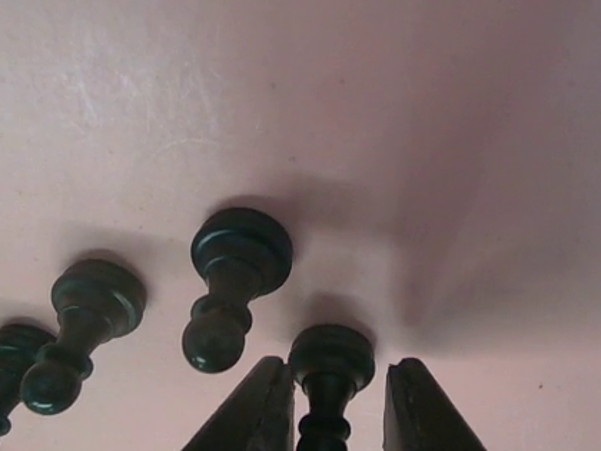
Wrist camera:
How far into the scene is the point at x=118, y=350, counting from the camera? Tell me briefly. Roughly 11.3 cm.
Please tell me whether the point at x=573, y=76 or the point at x=116, y=221 is farther from the camera. Tell me briefly. It would be the point at x=116, y=221.
I want to know how far the point at x=95, y=10 is from the camera. Tell me briefly. The depth is 7.0 cm.
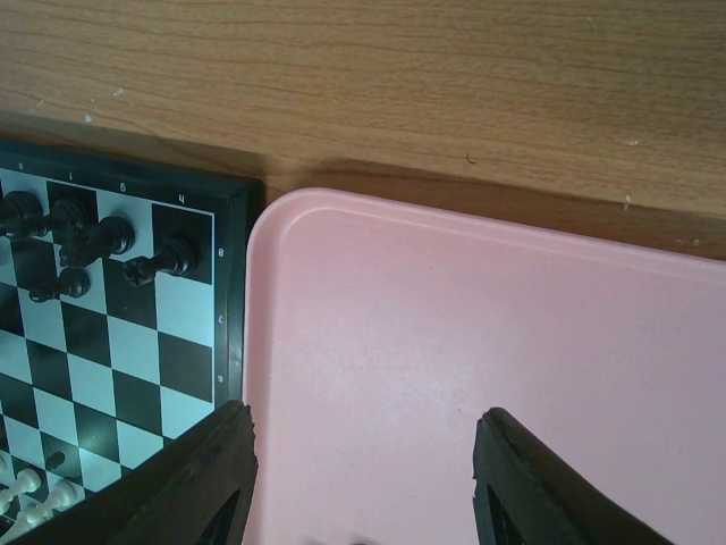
How far into the scene is the point at x=305, y=51, counting from the camera? Tell me briefly. Roughly 16.9 cm.
Please tell me whether the point at x=525, y=50 or the point at x=90, y=32 is farther from the camera. Tell me briefly. It would be the point at x=90, y=32.
I want to know how far the point at x=665, y=136 is from the camera. Tell me briefly. The depth is 13.9 cm.
